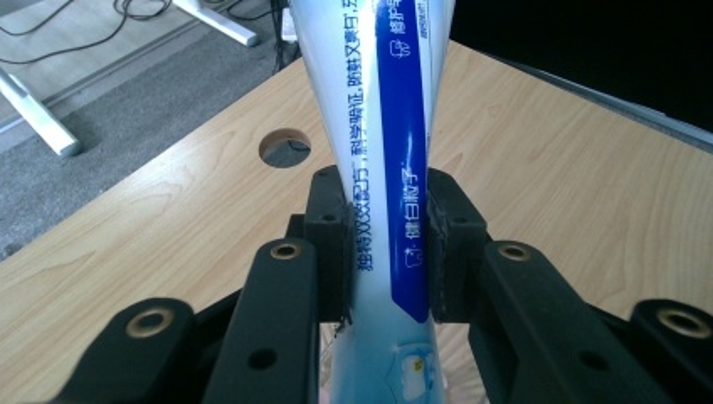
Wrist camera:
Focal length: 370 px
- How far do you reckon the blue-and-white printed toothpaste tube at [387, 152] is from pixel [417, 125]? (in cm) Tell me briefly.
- About 1.0 centimeters.
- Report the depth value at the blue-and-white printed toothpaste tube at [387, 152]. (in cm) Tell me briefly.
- Approximately 9.1 centimeters.
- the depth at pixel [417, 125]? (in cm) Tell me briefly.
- Roughly 9.2 centimeters from the viewpoint.
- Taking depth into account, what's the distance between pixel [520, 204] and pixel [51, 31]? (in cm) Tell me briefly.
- I'd say 187.8 centimeters.
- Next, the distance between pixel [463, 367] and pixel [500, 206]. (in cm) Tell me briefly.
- approx 13.6 centimeters
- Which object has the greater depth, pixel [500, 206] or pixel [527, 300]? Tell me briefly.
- I think pixel [500, 206].
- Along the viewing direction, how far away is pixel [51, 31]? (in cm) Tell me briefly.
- That's 143.1 centimeters.
